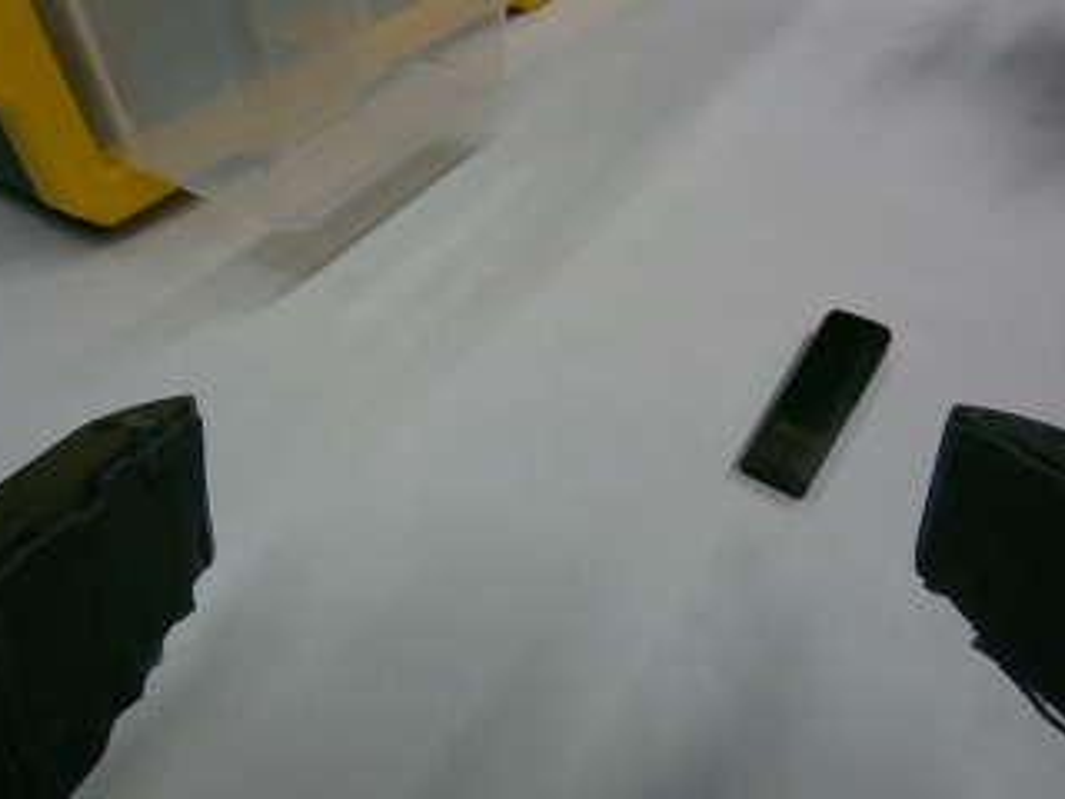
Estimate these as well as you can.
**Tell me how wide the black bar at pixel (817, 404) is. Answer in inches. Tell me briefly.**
The black bar at pixel (817, 404) is approximately 0.7 inches in width.

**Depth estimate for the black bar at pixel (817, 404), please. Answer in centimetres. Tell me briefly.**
The black bar at pixel (817, 404) appears at a camera distance of 17.9 centimetres.

